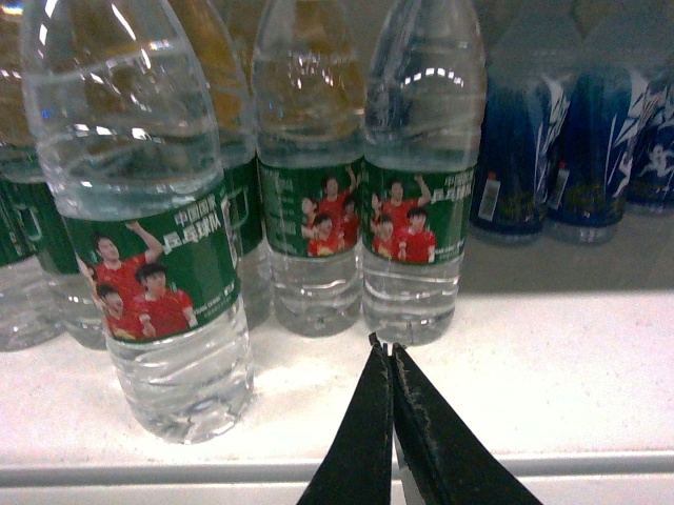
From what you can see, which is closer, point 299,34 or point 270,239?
point 299,34

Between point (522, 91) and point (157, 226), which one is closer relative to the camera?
point (157, 226)

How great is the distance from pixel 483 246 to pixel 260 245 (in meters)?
0.210

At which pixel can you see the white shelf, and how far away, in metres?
(548,348), 0.263 metres

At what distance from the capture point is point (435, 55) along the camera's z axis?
7.26 inches

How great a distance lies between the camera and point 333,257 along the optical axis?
249mm

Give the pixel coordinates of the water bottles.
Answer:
(170, 254)

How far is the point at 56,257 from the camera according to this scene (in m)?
0.229

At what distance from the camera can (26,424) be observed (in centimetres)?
21.4

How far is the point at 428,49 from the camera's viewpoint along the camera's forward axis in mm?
184

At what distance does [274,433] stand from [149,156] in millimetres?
146

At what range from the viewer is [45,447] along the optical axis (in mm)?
204

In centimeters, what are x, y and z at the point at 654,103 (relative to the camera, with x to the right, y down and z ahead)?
(25.4, -13.2, 34.0)

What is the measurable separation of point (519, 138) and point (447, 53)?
17.8 cm

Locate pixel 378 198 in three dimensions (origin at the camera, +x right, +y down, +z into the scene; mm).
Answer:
(18, -35, 227)

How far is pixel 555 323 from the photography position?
283 millimetres

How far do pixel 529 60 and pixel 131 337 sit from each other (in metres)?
0.338

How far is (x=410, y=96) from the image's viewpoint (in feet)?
0.650

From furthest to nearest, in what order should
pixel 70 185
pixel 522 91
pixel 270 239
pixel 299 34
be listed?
1. pixel 522 91
2. pixel 270 239
3. pixel 299 34
4. pixel 70 185
